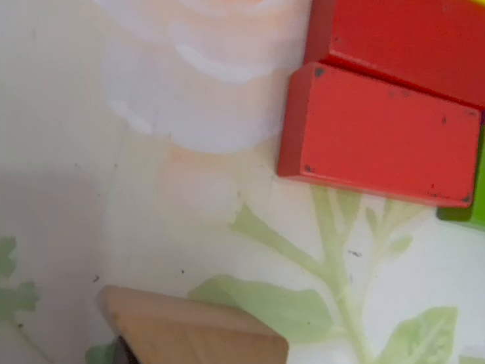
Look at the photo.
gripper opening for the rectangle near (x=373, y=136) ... 3.0cm
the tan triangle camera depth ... 9.7cm
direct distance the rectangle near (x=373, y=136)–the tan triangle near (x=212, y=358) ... 7.3cm
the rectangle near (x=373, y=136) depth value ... 12.6cm
